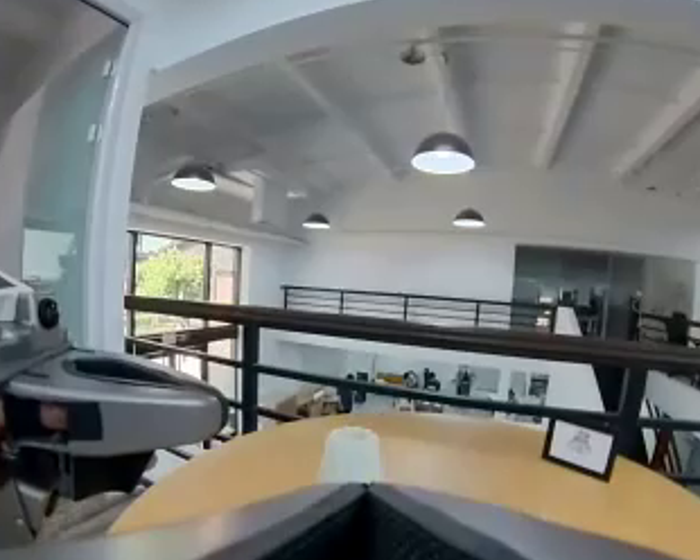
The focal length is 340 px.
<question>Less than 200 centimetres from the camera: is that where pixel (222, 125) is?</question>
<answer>No.</answer>
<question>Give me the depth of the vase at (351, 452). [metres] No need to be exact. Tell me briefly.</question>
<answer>The vase at (351, 452) is at a depth of 0.25 metres.</answer>
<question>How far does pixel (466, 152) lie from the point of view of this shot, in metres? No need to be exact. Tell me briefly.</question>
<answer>The camera is separated from pixel (466, 152) by 2.15 metres.</answer>
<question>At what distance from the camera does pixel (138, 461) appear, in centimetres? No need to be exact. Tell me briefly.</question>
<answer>In camera coordinates, pixel (138, 461) has a depth of 14 centimetres.</answer>
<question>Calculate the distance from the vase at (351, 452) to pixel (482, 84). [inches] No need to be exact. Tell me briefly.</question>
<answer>As the crow flies, the vase at (351, 452) to pixel (482, 84) is 154 inches.</answer>
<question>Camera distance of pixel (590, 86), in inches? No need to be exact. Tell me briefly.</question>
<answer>Along the camera's viewing axis, pixel (590, 86) is 111 inches out.</answer>
